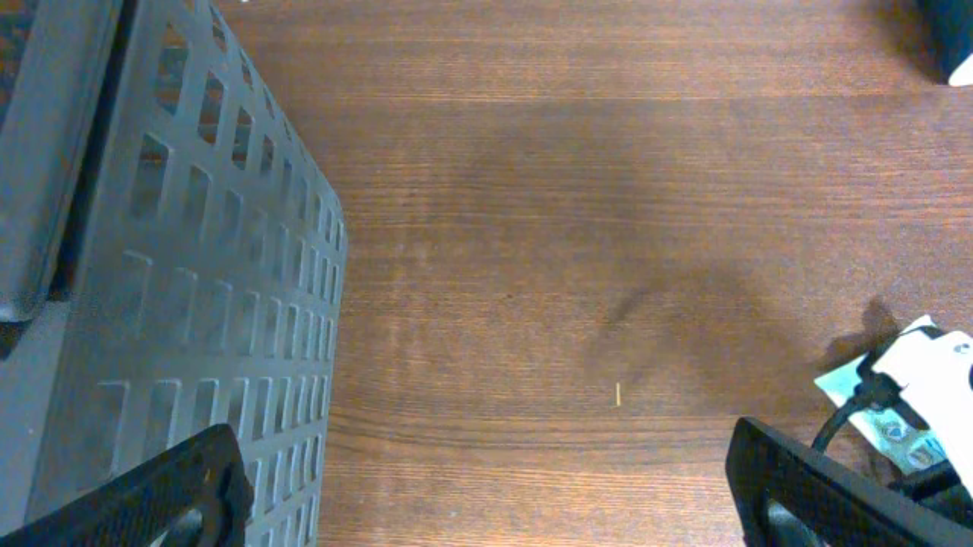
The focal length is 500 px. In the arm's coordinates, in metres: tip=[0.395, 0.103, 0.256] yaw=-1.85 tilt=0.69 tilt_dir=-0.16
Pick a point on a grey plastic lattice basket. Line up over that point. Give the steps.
Grey plastic lattice basket: pixel (201, 335)
Going straight down, the gripper lands at: (524, 406)
Error right in the image ≈ -0.108 m
Error up in the image ≈ 0.028 m
Image right, in the arm's axes = (cos(yaw), sin(yaw)) = (cos(-1.85), sin(-1.85)) = (-0.276, -0.961)
Image up, in the arm's axes = (-sin(yaw), cos(yaw)) = (0.961, -0.276)
Move = error right * image right + error up * image up = -0.108 * (-0.276, -0.961) + 0.028 * (0.961, -0.276) = (0.057, 0.096) m
Target = tip + move = (0.395, 0.103) + (0.057, 0.096) = (0.452, 0.199) m
Distance to move = sqrt(0.057^2 + 0.096^2) = 0.112 m
Lined up to begin with (within 0.02 m)? 0.112 >= 0.02, so no
